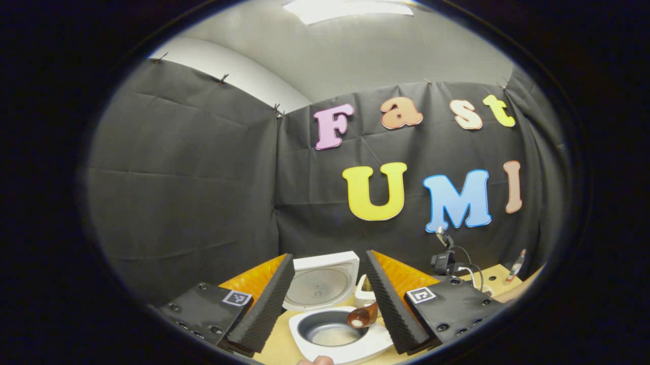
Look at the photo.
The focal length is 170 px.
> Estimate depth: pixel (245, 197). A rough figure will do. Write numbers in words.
Ninety centimetres
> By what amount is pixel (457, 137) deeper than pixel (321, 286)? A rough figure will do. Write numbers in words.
Nineteen centimetres
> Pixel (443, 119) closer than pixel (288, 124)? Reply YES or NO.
YES
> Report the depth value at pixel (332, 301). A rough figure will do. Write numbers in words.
Forty-three centimetres
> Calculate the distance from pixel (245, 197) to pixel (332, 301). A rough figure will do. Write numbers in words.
Seventy-nine centimetres
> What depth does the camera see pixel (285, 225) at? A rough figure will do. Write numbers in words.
One hundred two centimetres
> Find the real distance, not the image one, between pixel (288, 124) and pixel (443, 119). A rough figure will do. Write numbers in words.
One hundred thirteen centimetres
